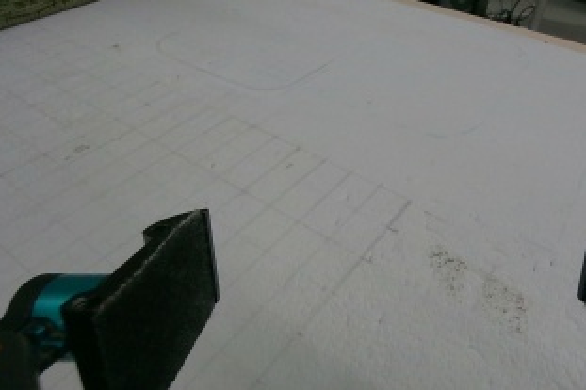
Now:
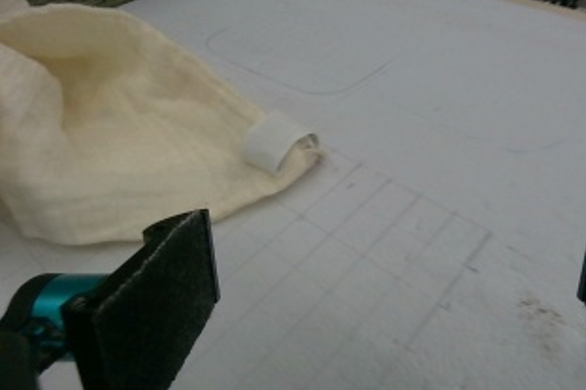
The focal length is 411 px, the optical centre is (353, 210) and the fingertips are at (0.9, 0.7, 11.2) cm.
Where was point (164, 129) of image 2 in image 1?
[120, 120]
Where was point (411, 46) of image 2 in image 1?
[350, 49]
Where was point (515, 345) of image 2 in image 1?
[426, 287]
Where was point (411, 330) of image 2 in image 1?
[338, 279]
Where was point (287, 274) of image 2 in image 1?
[229, 238]
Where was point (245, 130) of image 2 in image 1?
[195, 121]
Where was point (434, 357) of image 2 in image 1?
[356, 298]
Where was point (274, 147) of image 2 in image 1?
[221, 135]
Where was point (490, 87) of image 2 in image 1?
[418, 84]
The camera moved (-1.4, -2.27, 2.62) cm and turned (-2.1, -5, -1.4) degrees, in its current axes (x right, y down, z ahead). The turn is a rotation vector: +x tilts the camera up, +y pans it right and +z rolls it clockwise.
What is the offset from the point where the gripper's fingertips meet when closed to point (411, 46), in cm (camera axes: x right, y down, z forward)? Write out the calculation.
Match in image 1: (350, 49)
Lens distortion: small
Corrected for the turn = (350, 49) rotated by (2.1, 5, 1.4) degrees = (390, 31)
Parallax in x = 390 − 411 = -21 px
Pixels from centre = 390 − 353 = 37 px
Depth = (focal length × move right − pixels from centre × move ahead) ÷ parallax = (411 × (-1.4) − 37 × 2.62) ÷ (-21) = (-575.4 − 96.94) ÷ (-21) = -672.34 ÷ (-21) = 32.0 cm
Right of the camera = (x − centre x) × depth ÷ focal length = (411 − 353) × 32.0 ÷ 411 = 4.5 cm
Down from the camera = (y − centre y) × depth ÷ focal length = (46 − 210) × 32.0 ÷ 411 = -12.8 cm
From the fingertips = (right, down, depth) − fingertips = (4.5, -12.8, 32.0) − (0.9, 0.7, 11.2) = (3.6, -13.5, 20.8) cm
Between the fingers? no
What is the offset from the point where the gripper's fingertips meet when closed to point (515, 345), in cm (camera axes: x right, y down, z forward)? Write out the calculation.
Match in image 1: (426, 287)
Lens distortion: small
Corrected for the turn = (426, 287) rotated by (2.1, 5, 1.4) degrees = (461, 275)
Parallax in y = 275 − 345 = -70 px
Pixels from centre = 275 − 210 = 65 px
Depth = (focal length × move down − pixels from centre × move ahead) ÷ parallax = (411 × (-2.27) − 65 × 2.62) ÷ (-70) = (-932.97 − 170.3) ÷ (-70) = -1103.27 ÷ (-70) = 15.8 cm
Right of the camera = (x − centre x) × depth ÷ focal length = (515 − 353) × 15.8 ÷ 411 = 6.2 cm
Down from the camera = (y − centre y) × depth ÷ focal length = (345 − 210) × 15.8 ÷ 411 = 5.2 cm
From the fingertips = (right, down, depth) − fingertips = (6.2, 5.2, 15.8) − (0.9, 0.7, 11.2) = (5.3, 4.5, 4.6) cm
Between the fingers? no
